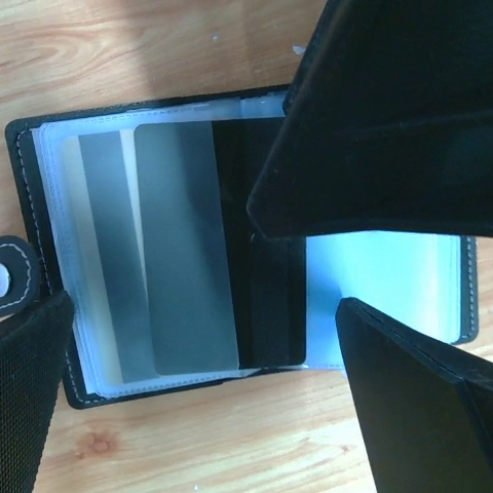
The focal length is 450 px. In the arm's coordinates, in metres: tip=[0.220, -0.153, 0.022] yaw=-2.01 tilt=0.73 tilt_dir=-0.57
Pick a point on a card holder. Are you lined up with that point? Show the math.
Card holder: pixel (19, 130)
Going straight down, the gripper lands at: (205, 298)
Error right in the image: about -0.062 m
Error up in the image: about 0.057 m
Image right, in the arm's axes = (cos(yaw), sin(yaw)) = (cos(-2.01), sin(-2.01)) = (-0.425, -0.905)
Image up, in the arm's axes = (-sin(yaw), cos(yaw)) = (0.905, -0.425)
Move = error right * image right + error up * image up = -0.062 * (-0.425, -0.905) + 0.057 * (0.905, -0.425) = (0.078, 0.032) m
New position = tip + move = (0.220, -0.153) + (0.078, 0.032) = (0.298, -0.121) m
Length of the move = sqrt(0.078^2 + 0.032^2) = 0.084 m
Lined up (within 0.02 m)? 0.084 >= 0.02, so no
